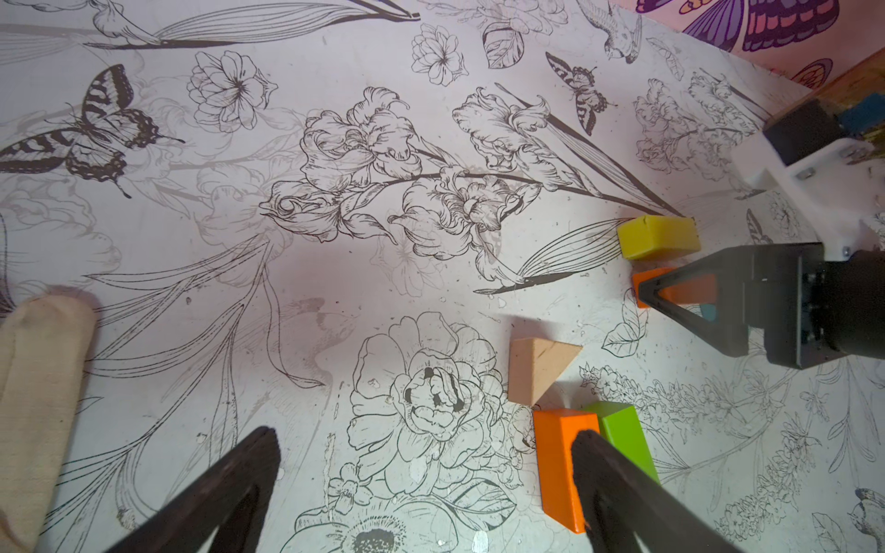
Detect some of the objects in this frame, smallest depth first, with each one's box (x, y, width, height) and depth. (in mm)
- wooden triangular block: [508, 338, 74, 68]; 201 mm
- green block: [583, 401, 77, 82]; 206 mm
- yellow block: [618, 215, 83, 45]; 266 mm

